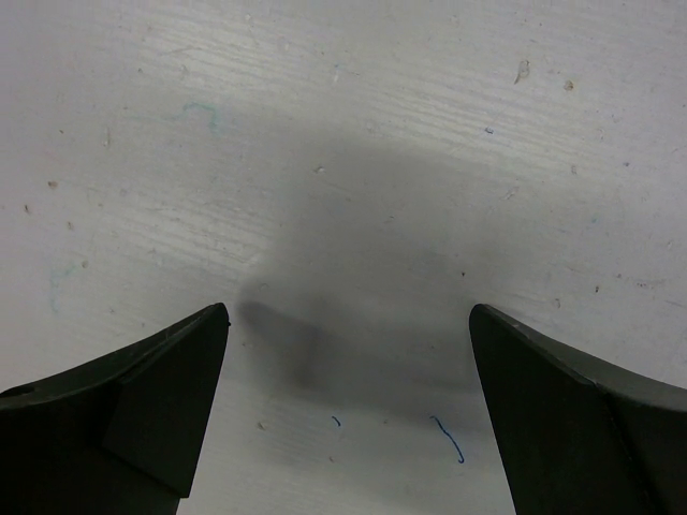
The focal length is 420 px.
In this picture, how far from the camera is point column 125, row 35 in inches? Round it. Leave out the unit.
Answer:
6
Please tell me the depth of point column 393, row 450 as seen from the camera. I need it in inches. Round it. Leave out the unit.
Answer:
7
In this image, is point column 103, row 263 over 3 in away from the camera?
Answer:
Yep
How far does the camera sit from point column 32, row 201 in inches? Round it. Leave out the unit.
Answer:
6
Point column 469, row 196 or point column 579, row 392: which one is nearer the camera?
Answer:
point column 579, row 392
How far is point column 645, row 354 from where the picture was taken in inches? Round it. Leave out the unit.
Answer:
6
